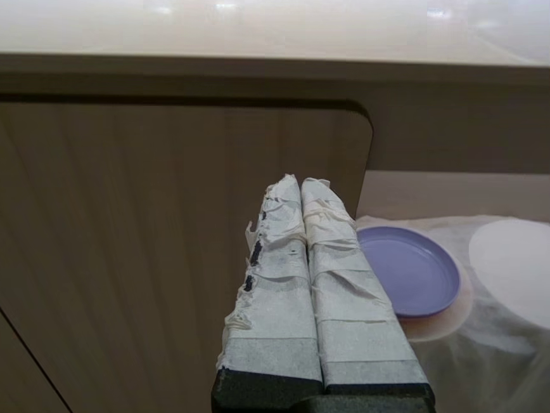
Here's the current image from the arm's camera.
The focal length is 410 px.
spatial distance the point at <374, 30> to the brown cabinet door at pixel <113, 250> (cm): 31.4
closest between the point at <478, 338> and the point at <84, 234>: point at <84, 234>
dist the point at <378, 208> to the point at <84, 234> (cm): 58.4
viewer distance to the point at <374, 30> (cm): 34.3
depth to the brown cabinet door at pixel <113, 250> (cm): 40.4
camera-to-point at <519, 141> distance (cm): 35.1
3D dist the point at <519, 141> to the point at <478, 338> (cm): 37.6
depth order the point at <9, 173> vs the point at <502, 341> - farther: point at <502, 341>
